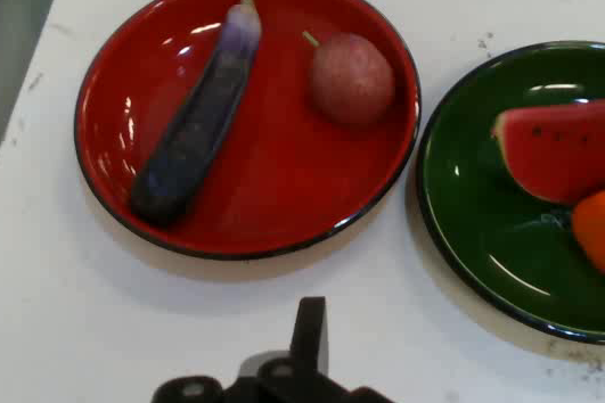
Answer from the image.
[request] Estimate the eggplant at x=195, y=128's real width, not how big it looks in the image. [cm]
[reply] approx. 3.6 cm
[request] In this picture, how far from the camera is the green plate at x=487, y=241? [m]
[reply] approx. 0.453 m
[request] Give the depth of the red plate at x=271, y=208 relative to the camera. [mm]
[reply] approx. 480 mm
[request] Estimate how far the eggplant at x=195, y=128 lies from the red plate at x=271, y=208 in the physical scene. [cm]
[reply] approx. 7.6 cm
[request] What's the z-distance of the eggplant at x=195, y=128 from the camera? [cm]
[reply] approx. 46.8 cm
